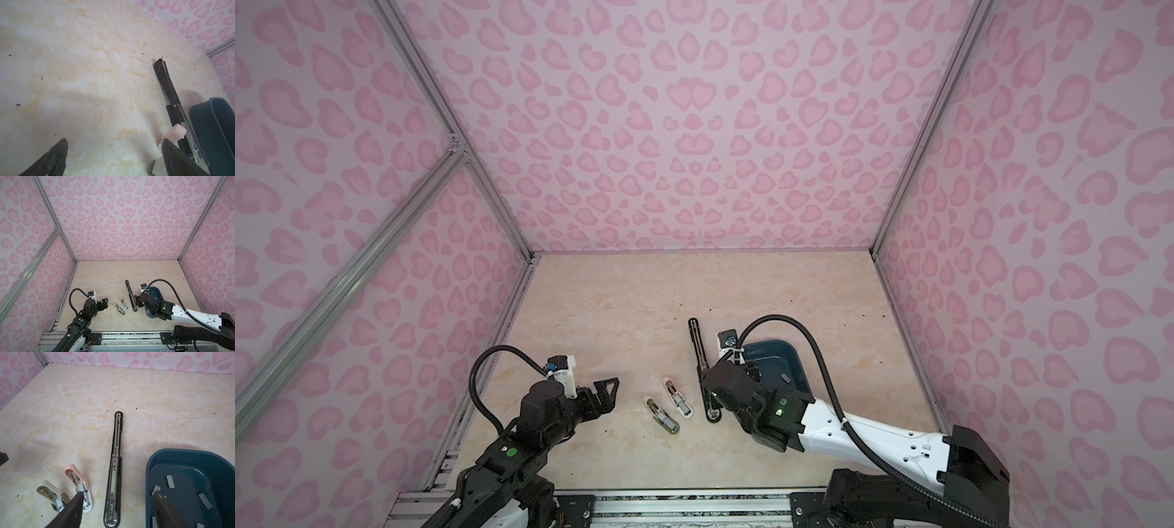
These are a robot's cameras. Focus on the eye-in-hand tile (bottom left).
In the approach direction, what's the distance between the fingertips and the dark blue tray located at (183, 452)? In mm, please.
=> 109 mm
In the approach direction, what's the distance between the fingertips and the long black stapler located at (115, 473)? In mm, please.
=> 115 mm
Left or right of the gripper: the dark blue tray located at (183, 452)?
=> Right
